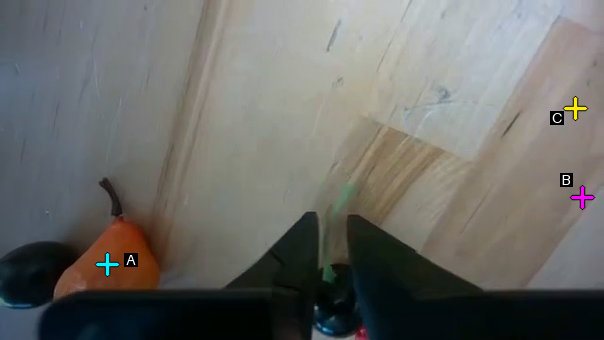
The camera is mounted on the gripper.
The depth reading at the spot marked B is 10.3 cm.
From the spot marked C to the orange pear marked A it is 16.2 cm.
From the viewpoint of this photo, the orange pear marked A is 10.4 cm away.
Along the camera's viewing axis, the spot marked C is 9.5 cm out.
